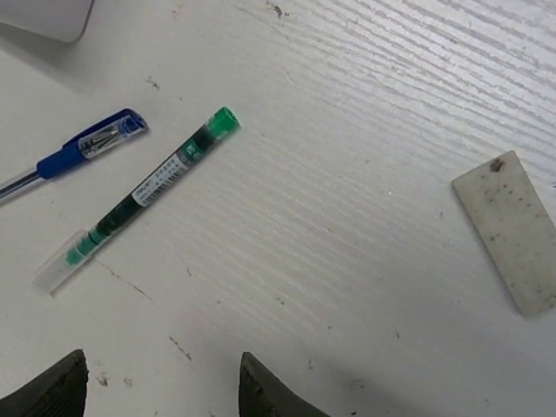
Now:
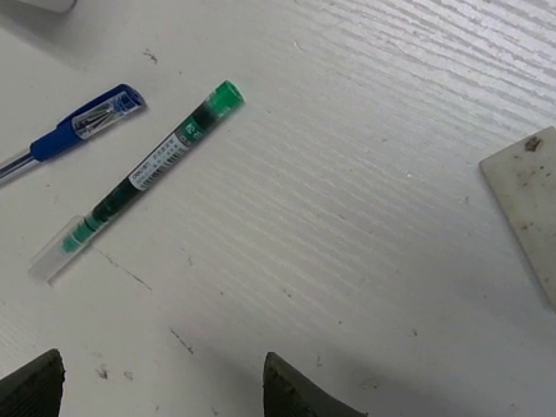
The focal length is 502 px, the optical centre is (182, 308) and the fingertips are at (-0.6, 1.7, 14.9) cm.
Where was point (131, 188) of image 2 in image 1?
[134, 204]
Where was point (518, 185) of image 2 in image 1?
[485, 201]
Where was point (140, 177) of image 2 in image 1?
[143, 194]
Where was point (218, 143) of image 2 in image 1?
[216, 163]
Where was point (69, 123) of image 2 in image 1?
[75, 143]
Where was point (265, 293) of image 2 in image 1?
[260, 302]
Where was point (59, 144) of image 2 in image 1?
[64, 163]
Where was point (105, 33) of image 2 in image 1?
[110, 62]
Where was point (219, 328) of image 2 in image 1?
[217, 335]
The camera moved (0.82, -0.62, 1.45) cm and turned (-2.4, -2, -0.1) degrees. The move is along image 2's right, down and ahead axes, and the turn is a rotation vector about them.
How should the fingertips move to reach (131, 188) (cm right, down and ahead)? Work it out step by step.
Same point in image 1: (134, 204)
Lens distortion: small
Without the rotation = (134, 204) rotated by (2.4, 2, 0.1) degrees = (151, 182)
Shift in x = 151 − 131 = 20 px
Pixels from centre = 151 − 182 = -31 px
Depth = (focal length × move right − pixels from centre × move ahead) ÷ shift = (502 × 0.82 − (-31) × 1.45) ÷ 20 = (411.64 − (-44.95)) ÷ 20 = 456.59 ÷ 20 = 22.8 cm
Right of the camera = (x − centre x) × depth ÷ focal length = (131 − 182) × 22.8 ÷ 502 = -2.3 cm
Down from the camera = (y − centre y) × depth ÷ focal length = (188 − 308) × 22.8 ÷ 502 = -5.5 cm
From the fingertips = (right, down, depth) − fingertips = (-2.3, -5.5, 22.8) − (-0.6, 1.7, 14.9) = (-1.7, -7.2, 7.9) cm
Is that point where the fingertips would close? no
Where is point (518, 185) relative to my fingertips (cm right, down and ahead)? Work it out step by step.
Same point in image 1: (485, 201)
Lens distortion: small
Without the rotation = (485, 201) rotated by (2.4, 2, 0.1) degrees = (513, 177)
Shift in y = 177 − 185 = -8 px, too small to triangulate
Depth by eye ≈ 14.8 cm
Right of the camera ≈ 10.1 cm
Down from the camera ≈ -3.7 cm
From the fingertips = (right, down, depth) − fingertips = (10.1, -3.7, 14.8) − (-0.6, 1.7, 14.9) = (10.7, -5.4, -0.1) cm
Is that point where the fingertips would close? no
